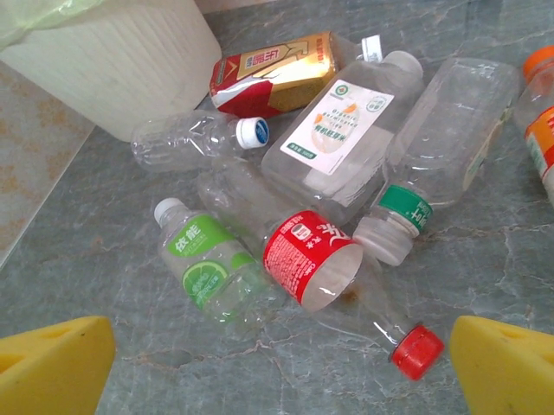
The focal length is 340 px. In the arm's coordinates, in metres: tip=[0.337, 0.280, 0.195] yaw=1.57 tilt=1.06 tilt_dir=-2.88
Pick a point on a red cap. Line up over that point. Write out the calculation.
Red cap: pixel (416, 354)
Spot straight below the gripper: (390, 378)
Offset right in the picture ≈ 0.024 m
Offset up in the picture ≈ 0.009 m
Picture right, in the arm's axes = (cos(yaw), sin(yaw)) = (cos(1.57), sin(1.57)) = (0.001, 1.000)
Picture up, in the arm's axes = (-sin(yaw), cos(yaw)) = (-1.000, 0.001)
Move = offset right × picture right + offset up × picture up = 0.024 × (0.001, 1.000) + 0.009 × (-1.000, 0.001) = (-0.009, 0.024) m
New position = tip + move = (0.337, 0.280) + (-0.009, 0.024) = (0.328, 0.304) m
Length of the move = √((-0.009)² + 0.024²) = 0.026 m
Lined up before moving (within 0.02 m)? 0.026 ≥ 0.02, so no
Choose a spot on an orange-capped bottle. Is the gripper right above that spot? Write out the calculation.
Orange-capped bottle: pixel (533, 114)
Spot straight below the gripper: (390, 378)
Offset right in the picture ≈ 0.132 m
Offset up in the picture ≈ 0.160 m
Picture right, in the arm's axes = (cos(yaw), sin(yaw)) = (cos(1.57), sin(1.57)) = (0.001, 1.000)
Picture up, in the arm's axes = (-sin(yaw), cos(yaw)) = (-1.000, 0.001)
Move = offset right × picture right + offset up × picture up = 0.132 × (0.001, 1.000) + 0.160 × (-1.000, 0.001) = (-0.160, 0.132) m
New position = tip + move = (0.337, 0.280) + (-0.160, 0.132) = (0.177, 0.412) m
Length of the move = √((-0.160)² + 0.132²) = 0.207 m
Lined up (within 0.02 m)? 0.207 ≥ 0.02, so no
